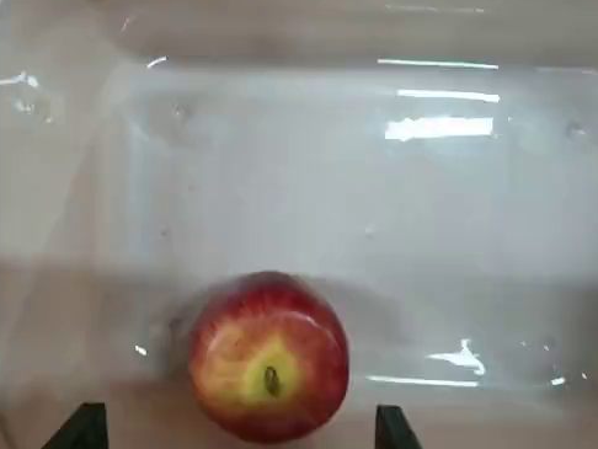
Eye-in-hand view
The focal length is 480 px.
Prompt: Which sits in front relative to the camera, pixel (351, 185) or the apple?
Response: the apple

